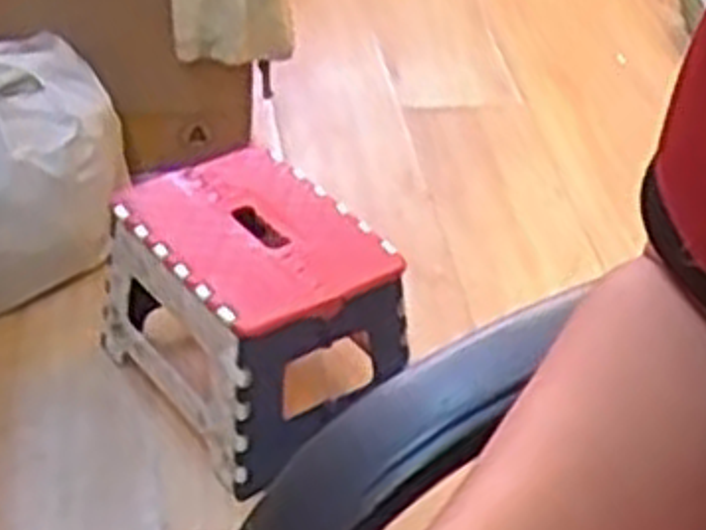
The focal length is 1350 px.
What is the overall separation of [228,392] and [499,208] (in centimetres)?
60.7

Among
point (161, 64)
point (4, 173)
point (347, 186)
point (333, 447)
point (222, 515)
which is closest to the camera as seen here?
point (333, 447)

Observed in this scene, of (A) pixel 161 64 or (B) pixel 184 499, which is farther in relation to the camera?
(A) pixel 161 64

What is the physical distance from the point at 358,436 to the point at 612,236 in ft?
4.426

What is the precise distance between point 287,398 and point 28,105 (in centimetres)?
48.7

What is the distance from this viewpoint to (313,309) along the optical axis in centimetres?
129.9

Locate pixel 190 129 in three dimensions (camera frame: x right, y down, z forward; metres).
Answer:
(-0.214, -0.179, 1.782)

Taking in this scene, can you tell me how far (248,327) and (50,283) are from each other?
448 mm

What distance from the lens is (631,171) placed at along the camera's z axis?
1.939 meters

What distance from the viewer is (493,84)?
6.704 feet

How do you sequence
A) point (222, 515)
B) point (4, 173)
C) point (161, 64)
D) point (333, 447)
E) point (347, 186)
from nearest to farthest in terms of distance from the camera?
1. point (333, 447)
2. point (222, 515)
3. point (4, 173)
4. point (161, 64)
5. point (347, 186)

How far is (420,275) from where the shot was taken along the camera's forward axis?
5.664ft

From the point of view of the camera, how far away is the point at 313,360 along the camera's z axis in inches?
52.59

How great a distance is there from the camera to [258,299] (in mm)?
1293

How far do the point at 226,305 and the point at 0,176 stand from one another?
0.371 m

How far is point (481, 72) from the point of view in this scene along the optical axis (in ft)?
6.778

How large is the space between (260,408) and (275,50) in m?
0.545

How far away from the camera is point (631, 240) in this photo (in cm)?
185.9

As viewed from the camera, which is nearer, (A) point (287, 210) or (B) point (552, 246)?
(A) point (287, 210)

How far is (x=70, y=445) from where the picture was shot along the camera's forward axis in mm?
1420

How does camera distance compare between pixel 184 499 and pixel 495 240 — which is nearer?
pixel 184 499

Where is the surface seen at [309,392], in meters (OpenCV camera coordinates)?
(-0.044, 0.128, 1.358)

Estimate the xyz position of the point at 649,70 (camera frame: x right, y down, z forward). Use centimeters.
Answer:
(45.7, -30.1, 209.6)
